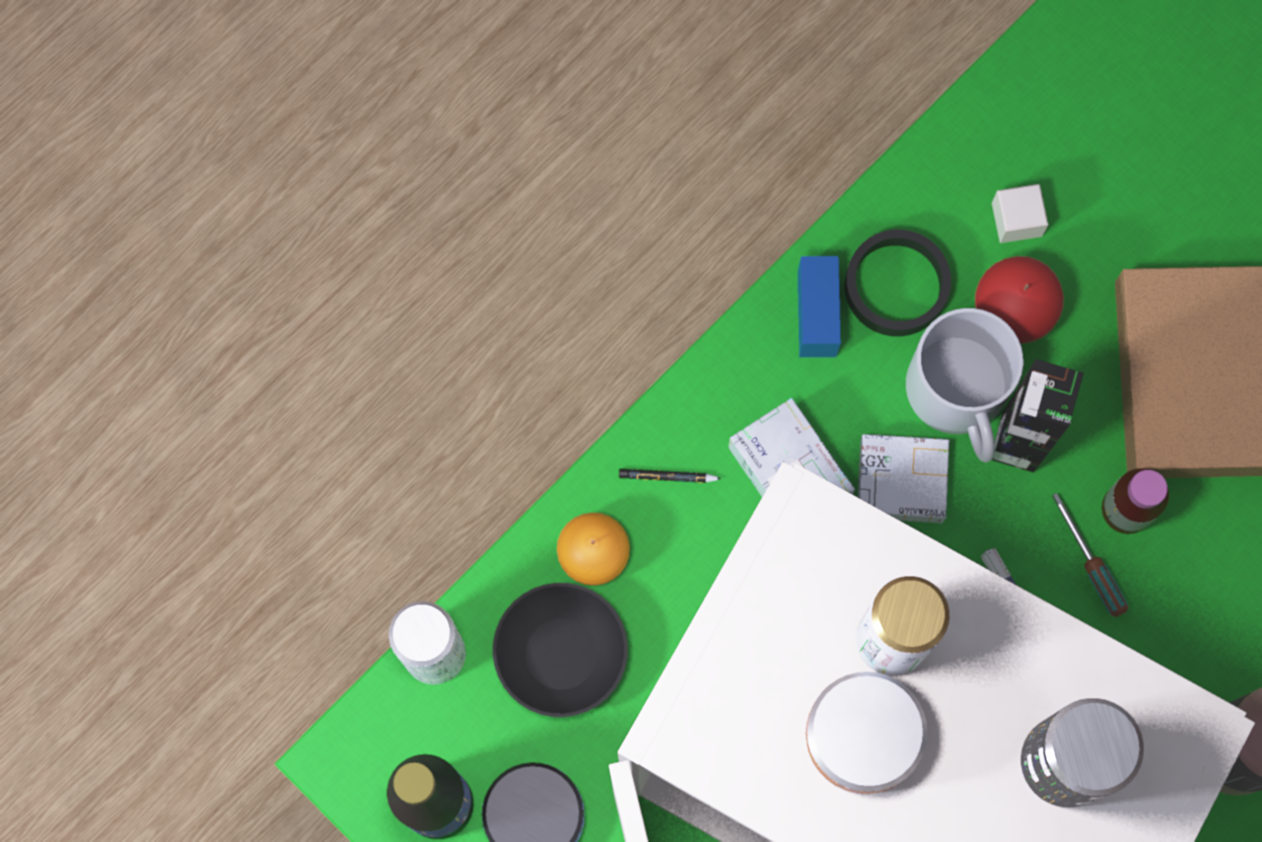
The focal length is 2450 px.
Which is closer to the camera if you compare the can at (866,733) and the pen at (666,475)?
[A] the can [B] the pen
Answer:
[A] the can
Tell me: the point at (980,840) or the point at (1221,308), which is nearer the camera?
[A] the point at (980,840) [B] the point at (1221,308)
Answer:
[A] the point at (980,840)
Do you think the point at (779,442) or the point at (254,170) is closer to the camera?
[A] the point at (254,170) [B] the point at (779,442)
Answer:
[B] the point at (779,442)
